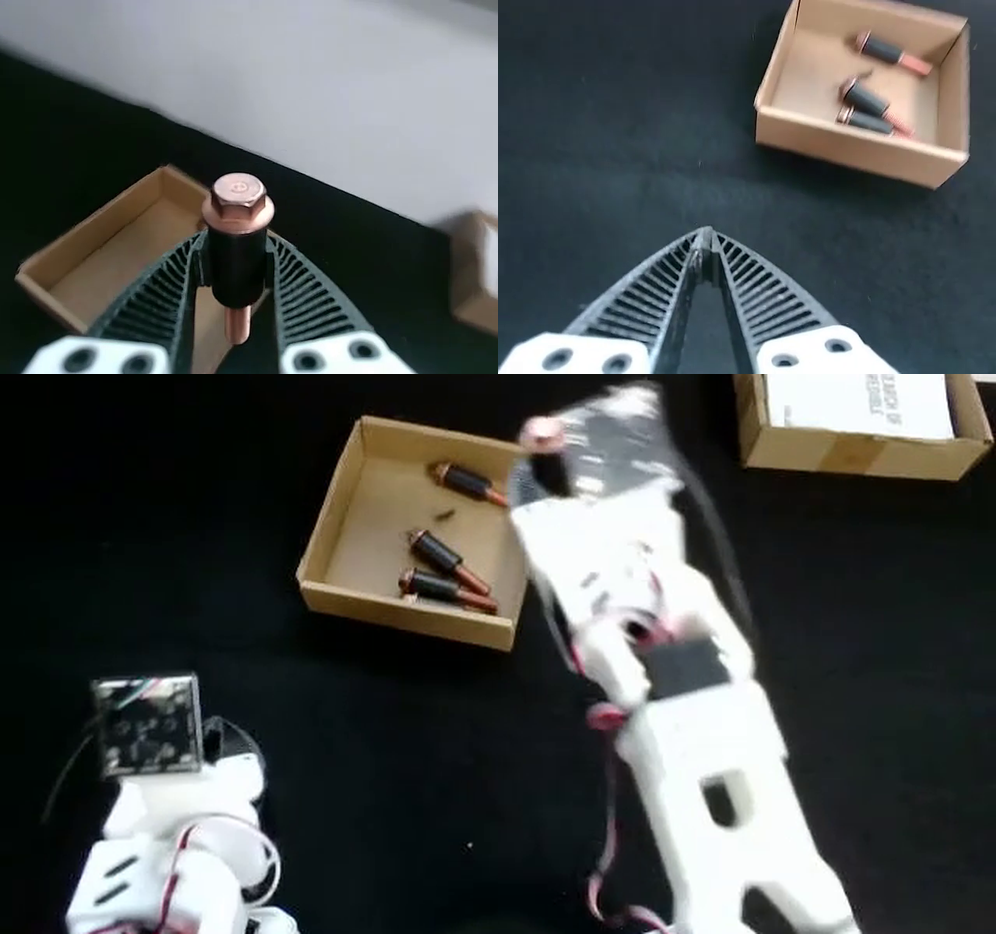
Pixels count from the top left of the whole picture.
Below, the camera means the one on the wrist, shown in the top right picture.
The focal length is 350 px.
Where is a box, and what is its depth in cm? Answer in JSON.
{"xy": [848, 148], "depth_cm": 26.6}
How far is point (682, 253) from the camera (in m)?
0.116
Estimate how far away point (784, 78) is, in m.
0.327
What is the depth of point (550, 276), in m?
0.230
